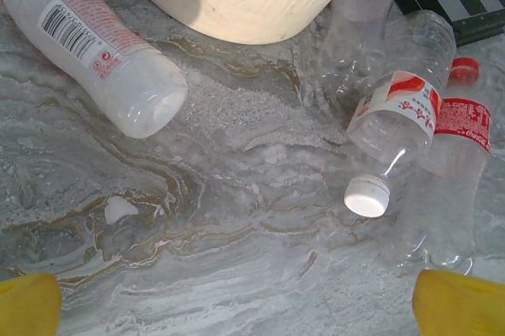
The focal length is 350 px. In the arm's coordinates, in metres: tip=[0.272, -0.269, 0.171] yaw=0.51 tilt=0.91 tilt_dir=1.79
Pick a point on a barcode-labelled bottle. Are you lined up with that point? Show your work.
Barcode-labelled bottle: pixel (82, 42)
Where the gripper would land if lowered vertically: (150, 304)
Error right in the image: about -0.064 m
Error up in the image: about 0.144 m
Image right, in the arm's axes = (cos(yaw), sin(yaw)) = (cos(0.51), sin(0.51)) = (0.873, 0.488)
Image up, in the arm's axes = (-sin(yaw), cos(yaw)) = (-0.488, 0.873)
Move = error right * image right + error up * image up = -0.064 * (0.873, 0.488) + 0.144 * (-0.488, 0.873) = (-0.126, 0.094) m
Goal = tip + move = (0.272, -0.269) + (-0.126, 0.094) = (0.146, -0.175) m
Length of the move = sqrt((-0.126)^2 + 0.094^2) = 0.157 m
Lined up (within 0.02 m)? 0.157 >= 0.02, so no
